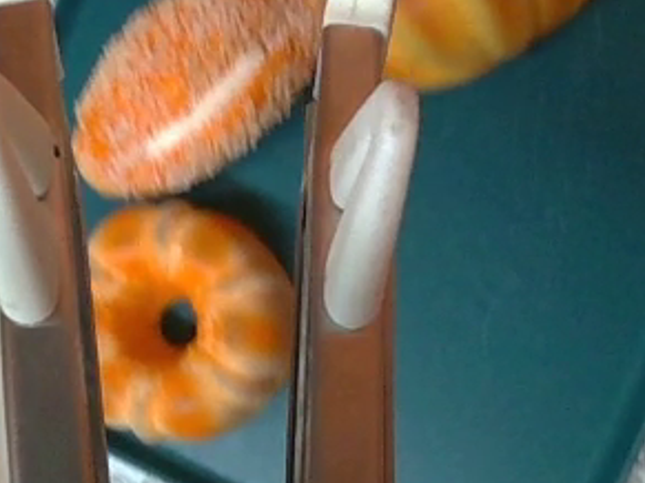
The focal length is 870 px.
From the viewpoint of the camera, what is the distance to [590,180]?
32.9 cm

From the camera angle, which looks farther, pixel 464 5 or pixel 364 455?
pixel 464 5

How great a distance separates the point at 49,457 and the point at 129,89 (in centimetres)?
23.9

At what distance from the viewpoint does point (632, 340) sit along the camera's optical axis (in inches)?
12.65

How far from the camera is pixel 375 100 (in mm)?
82

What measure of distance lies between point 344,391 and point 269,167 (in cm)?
26.1

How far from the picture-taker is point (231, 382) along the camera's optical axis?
289 mm

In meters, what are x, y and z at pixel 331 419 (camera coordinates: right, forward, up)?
(0.001, 0.082, -0.017)

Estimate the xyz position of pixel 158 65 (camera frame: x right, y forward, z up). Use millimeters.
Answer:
(-57, 296, 61)

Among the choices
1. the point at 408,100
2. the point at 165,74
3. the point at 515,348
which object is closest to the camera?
the point at 408,100

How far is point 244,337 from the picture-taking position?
290 mm

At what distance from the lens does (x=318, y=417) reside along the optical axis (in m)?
0.082

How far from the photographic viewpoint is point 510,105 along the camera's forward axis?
33.5cm

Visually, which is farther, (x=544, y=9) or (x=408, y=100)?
(x=544, y=9)

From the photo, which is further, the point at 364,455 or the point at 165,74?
the point at 165,74

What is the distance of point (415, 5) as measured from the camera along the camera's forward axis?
0.301 metres

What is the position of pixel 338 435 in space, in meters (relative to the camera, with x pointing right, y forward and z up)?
(0.001, 0.082, -0.018)

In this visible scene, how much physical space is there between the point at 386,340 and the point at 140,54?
0.235 m

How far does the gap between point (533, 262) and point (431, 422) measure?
69 millimetres

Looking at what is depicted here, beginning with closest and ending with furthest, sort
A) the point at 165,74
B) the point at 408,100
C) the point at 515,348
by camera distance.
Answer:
the point at 408,100, the point at 165,74, the point at 515,348

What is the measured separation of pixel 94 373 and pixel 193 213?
0.741ft

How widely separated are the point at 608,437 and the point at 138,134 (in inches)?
7.74

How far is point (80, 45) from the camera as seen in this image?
35.9 centimetres
